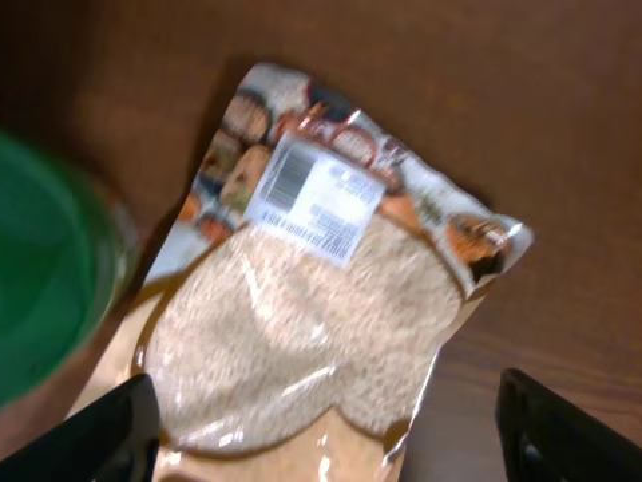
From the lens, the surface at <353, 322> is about 19.5 cm away.
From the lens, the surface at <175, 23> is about 18.0 cm away.
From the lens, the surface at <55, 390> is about 17.6 cm away.
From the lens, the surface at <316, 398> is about 19.3 cm away.
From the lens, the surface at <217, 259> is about 18.2 cm away.
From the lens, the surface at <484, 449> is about 23.8 cm away.
